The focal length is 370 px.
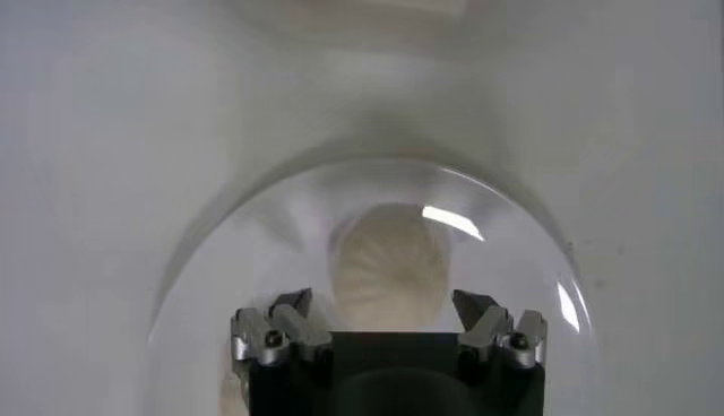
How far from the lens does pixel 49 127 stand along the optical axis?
243mm

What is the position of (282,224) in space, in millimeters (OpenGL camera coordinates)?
(-56, -10, -246)

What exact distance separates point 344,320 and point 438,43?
0.706 ft

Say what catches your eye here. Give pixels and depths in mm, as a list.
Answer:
- bun (390, 270): 263 mm

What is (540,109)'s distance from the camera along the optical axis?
0.288 m

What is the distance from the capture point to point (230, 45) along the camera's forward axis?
258 mm

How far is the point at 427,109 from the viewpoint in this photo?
276 mm

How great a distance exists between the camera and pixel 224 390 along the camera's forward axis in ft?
0.818

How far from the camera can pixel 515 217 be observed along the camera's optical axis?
0.264 meters

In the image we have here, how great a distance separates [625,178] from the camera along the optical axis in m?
0.297

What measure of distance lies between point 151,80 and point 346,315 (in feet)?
0.691

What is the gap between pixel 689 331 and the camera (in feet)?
0.996

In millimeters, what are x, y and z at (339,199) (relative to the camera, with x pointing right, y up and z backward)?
(-18, 7, -250)

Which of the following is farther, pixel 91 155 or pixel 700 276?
pixel 700 276

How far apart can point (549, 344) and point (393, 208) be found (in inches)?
6.33

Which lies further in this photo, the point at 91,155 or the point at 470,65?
the point at 470,65

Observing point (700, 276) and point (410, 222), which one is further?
point (700, 276)

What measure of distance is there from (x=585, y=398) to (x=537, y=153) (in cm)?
19.6
